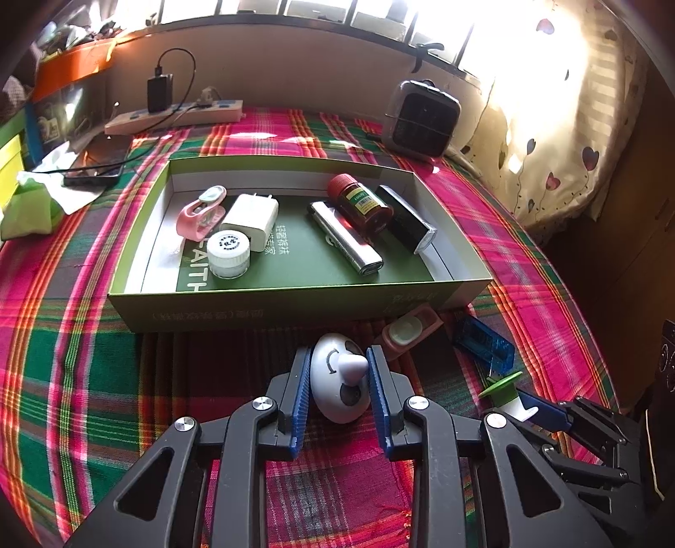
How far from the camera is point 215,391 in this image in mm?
112

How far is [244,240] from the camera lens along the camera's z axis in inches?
5.93

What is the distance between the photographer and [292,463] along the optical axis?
0.099 meters

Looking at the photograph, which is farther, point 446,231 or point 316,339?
point 446,231

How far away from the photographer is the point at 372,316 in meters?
0.157

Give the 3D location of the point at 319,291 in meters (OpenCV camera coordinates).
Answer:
(-0.008, 0.002, 0.123)

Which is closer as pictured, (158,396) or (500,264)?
(158,396)

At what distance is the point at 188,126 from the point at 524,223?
0.722 metres

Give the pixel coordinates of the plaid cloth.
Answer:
(76,371)

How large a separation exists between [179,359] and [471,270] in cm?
21.0

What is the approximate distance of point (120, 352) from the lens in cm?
10.5

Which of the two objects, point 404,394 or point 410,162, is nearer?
point 404,394

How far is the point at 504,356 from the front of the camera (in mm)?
156

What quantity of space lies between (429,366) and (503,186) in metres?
0.573

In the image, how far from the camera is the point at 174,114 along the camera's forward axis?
285mm

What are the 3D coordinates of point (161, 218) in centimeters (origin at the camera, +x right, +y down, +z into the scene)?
(-13.8, -5.4, 16.6)

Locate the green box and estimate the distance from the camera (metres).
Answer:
[295,304], 0.127 metres

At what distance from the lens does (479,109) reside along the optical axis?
0.460 m

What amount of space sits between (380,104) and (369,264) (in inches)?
19.98
